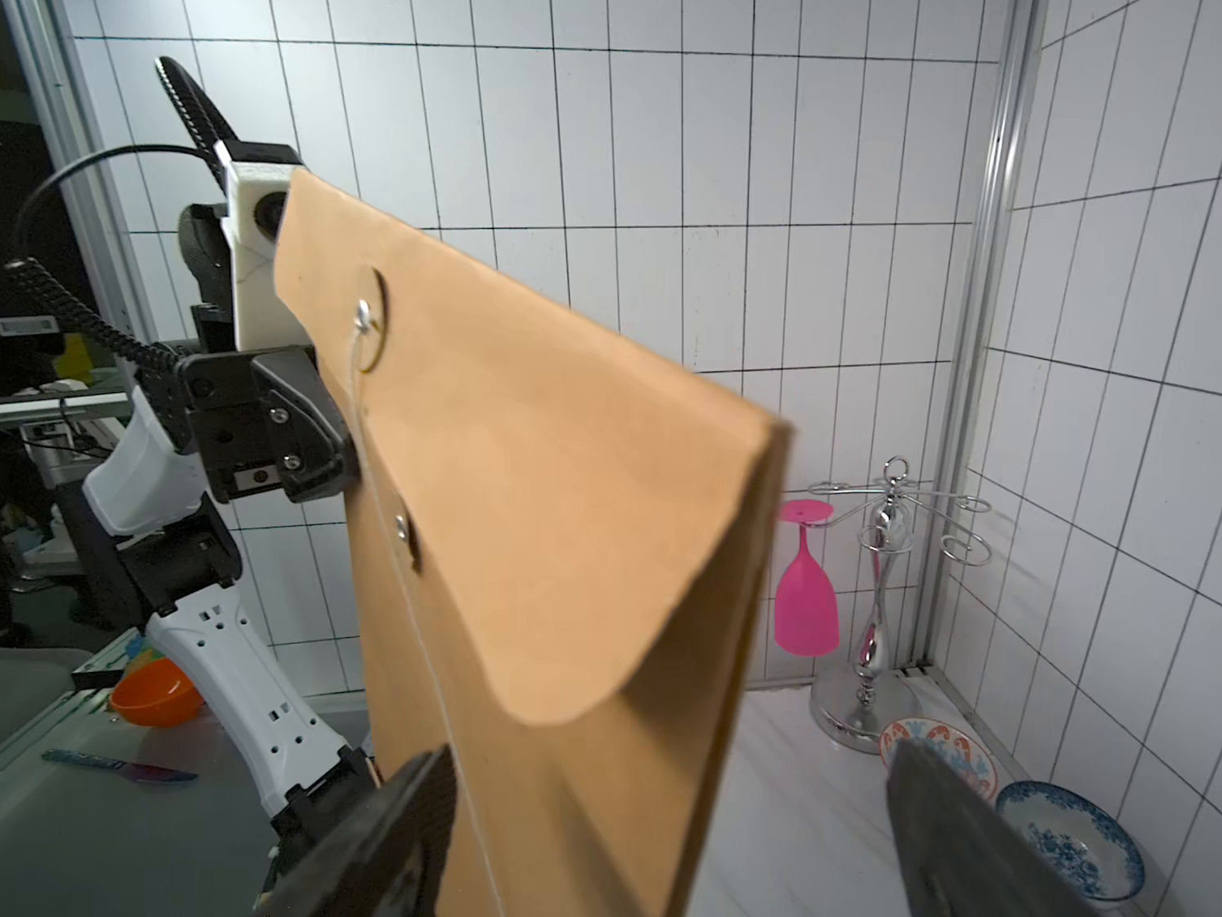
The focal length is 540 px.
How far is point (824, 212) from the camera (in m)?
0.680
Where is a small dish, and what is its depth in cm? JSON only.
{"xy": [1077, 837], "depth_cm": 55.6}
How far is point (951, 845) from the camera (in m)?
0.078
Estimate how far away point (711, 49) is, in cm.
60.7
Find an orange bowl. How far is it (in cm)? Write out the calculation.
Position in the image: (157, 699)
Opposite edges: (137, 670), (171, 726)
Size in the image = √((171 − 137)² + (726 − 670)²) = 66 px
Actual size ≈ 9.4 cm
Depth = focal length × actual size / size in the image = 540 × 9.4 / 66 = 76.9 cm
